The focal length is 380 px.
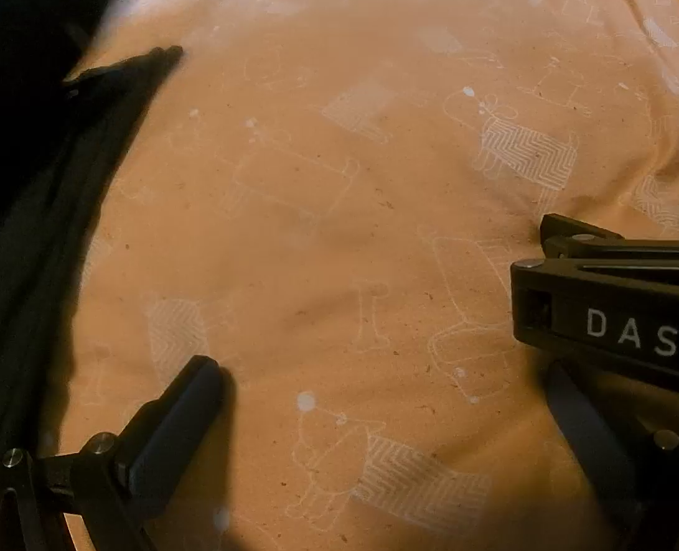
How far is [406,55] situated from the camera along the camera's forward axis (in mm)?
168

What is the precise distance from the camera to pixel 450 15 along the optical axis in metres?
0.19

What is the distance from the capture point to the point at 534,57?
0.15m

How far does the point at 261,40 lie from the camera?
190 mm

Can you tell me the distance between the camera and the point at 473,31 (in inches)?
6.85

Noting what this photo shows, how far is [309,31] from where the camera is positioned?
190 mm

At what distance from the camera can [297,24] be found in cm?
19.6
